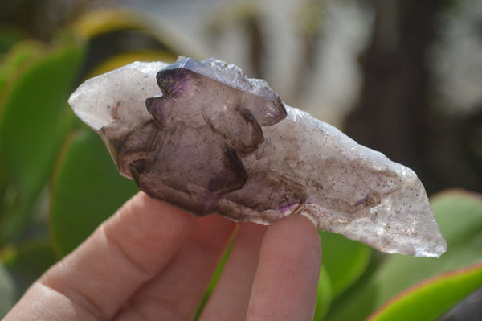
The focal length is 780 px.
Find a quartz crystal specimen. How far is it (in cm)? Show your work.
Position in the image: (252, 154)
Endpoints: (79, 90), (445, 244)
Span in pixels = √((445 - 79)² + (244 - 90)²) = 397 px
Actual span ≈ 10.4 cm
Distance from the camera = focal length × actual span / span in pixels = 780 × 10.4 / 397 = 20.4 cm
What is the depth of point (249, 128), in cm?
19.5
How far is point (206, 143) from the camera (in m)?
0.202
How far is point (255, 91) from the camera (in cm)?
19.1
